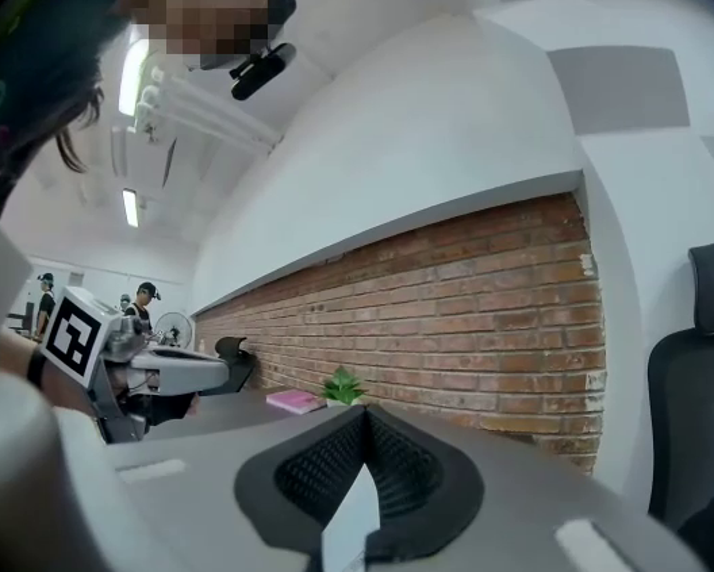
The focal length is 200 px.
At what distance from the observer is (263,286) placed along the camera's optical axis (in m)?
1.53

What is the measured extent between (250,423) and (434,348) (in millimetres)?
662

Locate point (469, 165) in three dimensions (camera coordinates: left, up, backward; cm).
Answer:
(-31.8, 35.4, -50.1)

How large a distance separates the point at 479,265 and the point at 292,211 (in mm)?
1002

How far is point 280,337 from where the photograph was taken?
4.024 ft

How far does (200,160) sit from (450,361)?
132.57 inches

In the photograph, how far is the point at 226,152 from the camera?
2.07 meters

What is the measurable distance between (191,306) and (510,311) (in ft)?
15.98

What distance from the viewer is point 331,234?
842mm

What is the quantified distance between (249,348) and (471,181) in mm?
1791

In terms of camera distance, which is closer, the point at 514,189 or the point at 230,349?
the point at 514,189

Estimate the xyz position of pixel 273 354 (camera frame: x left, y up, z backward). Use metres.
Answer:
(0.554, -0.448, -1.253)

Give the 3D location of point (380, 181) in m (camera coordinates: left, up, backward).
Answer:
(-0.084, 0.388, -0.718)

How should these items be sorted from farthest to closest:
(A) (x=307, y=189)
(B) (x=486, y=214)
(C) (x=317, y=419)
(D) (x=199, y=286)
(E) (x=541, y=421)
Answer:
(D) (x=199, y=286), (A) (x=307, y=189), (B) (x=486, y=214), (E) (x=541, y=421), (C) (x=317, y=419)

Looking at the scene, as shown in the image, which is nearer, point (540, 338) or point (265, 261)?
point (540, 338)

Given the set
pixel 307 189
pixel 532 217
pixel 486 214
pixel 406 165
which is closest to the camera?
pixel 532 217

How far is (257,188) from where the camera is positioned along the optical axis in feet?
5.74

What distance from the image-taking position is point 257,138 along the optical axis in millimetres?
1616

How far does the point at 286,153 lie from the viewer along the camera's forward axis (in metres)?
1.49

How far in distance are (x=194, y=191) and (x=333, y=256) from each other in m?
3.17

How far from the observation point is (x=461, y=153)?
52.2 centimetres

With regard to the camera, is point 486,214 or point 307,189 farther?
point 307,189

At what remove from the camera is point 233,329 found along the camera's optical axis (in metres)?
1.91
